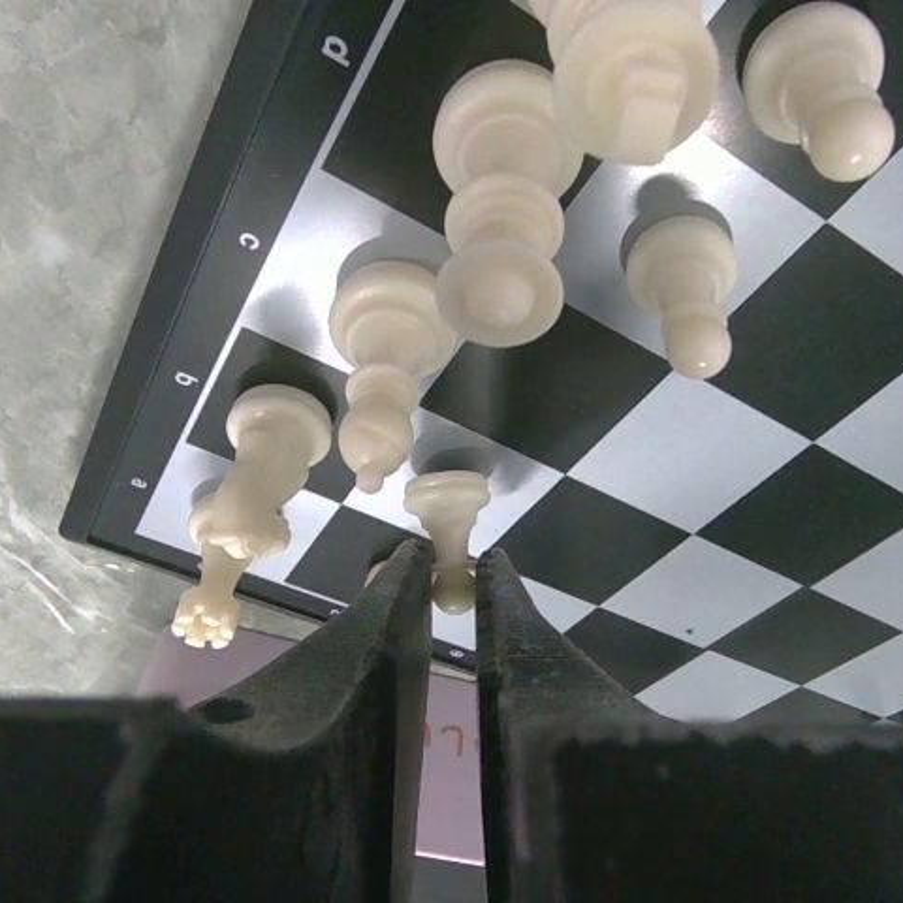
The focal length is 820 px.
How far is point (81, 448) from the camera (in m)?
0.176
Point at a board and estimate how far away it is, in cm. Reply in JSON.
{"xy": [834, 535], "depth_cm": 16.3}
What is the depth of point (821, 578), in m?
0.174
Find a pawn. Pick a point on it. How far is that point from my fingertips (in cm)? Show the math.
Where the fingertips would meet: pixel (457, 552), depth ~ 14.9 cm
Pawn: pixel (817, 57), depth ~ 9.1 cm
Ahead = object depth - fingertip depth = 9.1 - 14.9 = -5.8 cm
Right of the fingertips ~ 4.3 cm
Down from the fingertips ~ -6.3 cm
Straight-line distance = sqrt(ahead**2 + right**2 + down**2) = sqrt((-5.8)**2 + 4.3**2 + (-6.3)**2) = 9.6 cm
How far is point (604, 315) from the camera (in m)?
0.126
